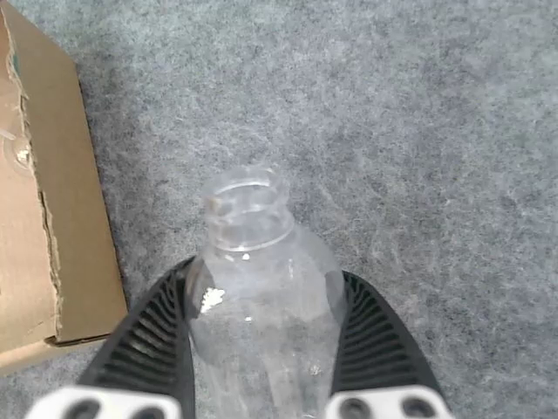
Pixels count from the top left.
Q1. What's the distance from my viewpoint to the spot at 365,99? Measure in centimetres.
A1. Maybe 20.5 centimetres.

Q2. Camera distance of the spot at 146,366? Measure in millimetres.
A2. Maybe 87 millimetres.

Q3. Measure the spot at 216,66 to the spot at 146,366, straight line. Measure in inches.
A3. About 7.1 inches apart.

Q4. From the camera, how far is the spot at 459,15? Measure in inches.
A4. Roughly 8.1 inches.

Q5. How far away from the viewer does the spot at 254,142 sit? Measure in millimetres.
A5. Looks like 210 millimetres.

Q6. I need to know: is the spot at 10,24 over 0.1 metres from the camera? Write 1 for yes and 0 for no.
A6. 1

